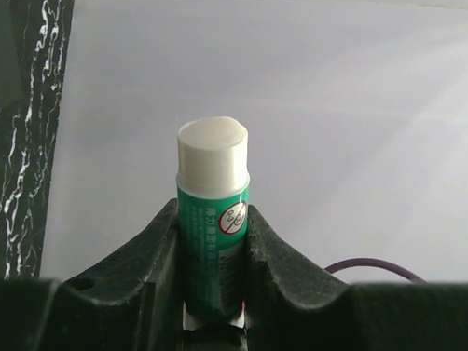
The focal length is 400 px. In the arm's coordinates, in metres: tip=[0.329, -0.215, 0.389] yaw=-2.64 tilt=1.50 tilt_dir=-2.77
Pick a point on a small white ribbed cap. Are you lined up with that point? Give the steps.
Small white ribbed cap: at (213, 137)
Where the gripper would land, going straight down: left of the picture
Error right in the picture ≈ -0.006 m, ignoring height (the point only appears right of the landing spot because of the viewpoint)
Error up in the picture ≈ 0.053 m
Picture right, in the arm's axes = (cos(yaw), sin(yaw)) = (cos(-2.64), sin(-2.64)) = (-0.877, -0.481)
Picture up, in the arm's axes = (-sin(yaw), cos(yaw)) = (0.481, -0.877)
Move = error right × picture right + error up × picture up = -0.006 × (-0.877, -0.481) + 0.053 × (0.481, -0.877) = (0.031, -0.044) m
Goal = tip + move = (0.329, -0.215) + (0.031, -0.044) = (0.360, -0.259) m
Length of the move = √(0.031² + (-0.044)²) = 0.054 m
Lined up (within 0.02 m)? 0.054 ≥ 0.02, so no
